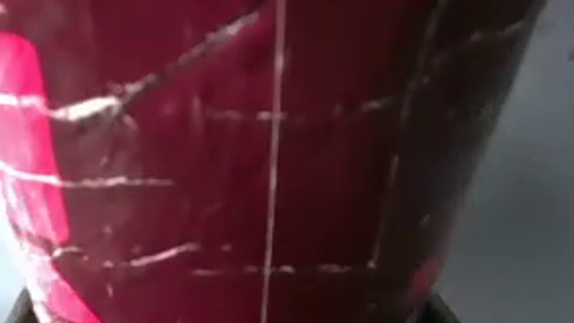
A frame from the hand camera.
1. Depth-wise, which is further back, the spot at (x=488, y=255) or the spot at (x=541, y=95)?
The spot at (x=541, y=95).
2. Compute the depth difference, the spot at (x=547, y=174) minus the spot at (x=573, y=294). Roughly is fine.
53 mm.
3. Judge whether the spot at (x=480, y=322) lies more than 400 mm away from the camera.
No.
4. Using depth, how far is the spot at (x=547, y=174) from the spot at (x=480, y=322)? Roughly is fine.
94 mm.
5. I need the actual distance from the spot at (x=535, y=320) to the spot at (x=541, y=95), not the on-screen one. Roughly is fine.
147 mm.
6. Distance, the spot at (x=492, y=296) to the spot at (x=573, y=294)? Roughly is fine.
29 mm.
7. What's the range from the camera to the spot at (x=492, y=296)? Roughly is fine.
249 mm.
8. Range to the spot at (x=535, y=320)? Roughly is fine.
241 mm.
